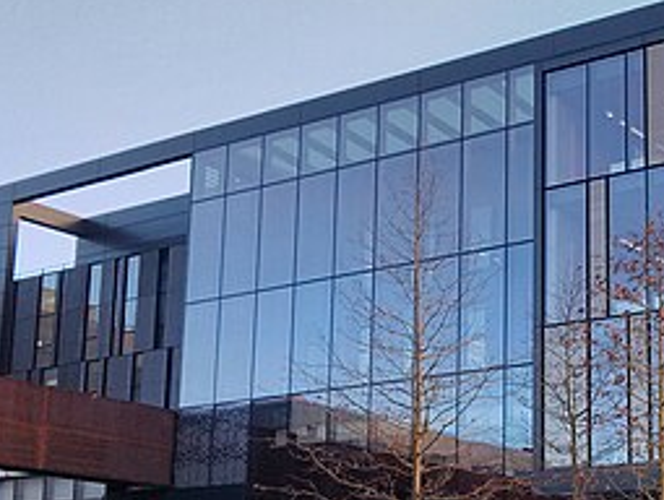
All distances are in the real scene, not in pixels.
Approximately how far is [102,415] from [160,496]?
328cm

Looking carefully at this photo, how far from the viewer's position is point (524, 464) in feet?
110

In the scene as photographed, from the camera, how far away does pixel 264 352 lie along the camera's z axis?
40164 mm

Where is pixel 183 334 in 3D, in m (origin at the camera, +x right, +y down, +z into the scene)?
(-4.56, 2.65, 42.92)

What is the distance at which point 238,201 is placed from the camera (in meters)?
42.5

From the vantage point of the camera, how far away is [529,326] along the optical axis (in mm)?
34349

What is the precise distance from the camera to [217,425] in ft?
132

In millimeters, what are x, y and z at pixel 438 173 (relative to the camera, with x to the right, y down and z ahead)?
(2955, -2121, 37789)

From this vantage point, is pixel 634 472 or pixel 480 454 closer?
pixel 634 472

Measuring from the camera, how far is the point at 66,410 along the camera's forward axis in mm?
37670

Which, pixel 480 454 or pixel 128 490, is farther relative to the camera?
pixel 128 490

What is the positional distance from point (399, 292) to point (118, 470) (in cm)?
950

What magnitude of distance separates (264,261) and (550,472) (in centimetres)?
1305

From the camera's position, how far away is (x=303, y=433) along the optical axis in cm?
3814

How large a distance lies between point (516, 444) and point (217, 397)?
10648 mm

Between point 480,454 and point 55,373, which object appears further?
point 55,373

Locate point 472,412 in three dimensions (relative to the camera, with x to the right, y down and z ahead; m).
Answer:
(3.61, 4.20, 34.85)

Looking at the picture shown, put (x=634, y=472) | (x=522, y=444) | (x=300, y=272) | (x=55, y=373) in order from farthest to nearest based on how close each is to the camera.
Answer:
(x=55, y=373), (x=300, y=272), (x=522, y=444), (x=634, y=472)

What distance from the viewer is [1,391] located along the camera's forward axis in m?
36.1

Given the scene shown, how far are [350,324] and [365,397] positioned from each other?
2186mm

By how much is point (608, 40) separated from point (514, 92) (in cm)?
329

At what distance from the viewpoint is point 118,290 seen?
47529mm

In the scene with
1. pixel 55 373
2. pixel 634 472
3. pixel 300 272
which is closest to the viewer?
pixel 634 472
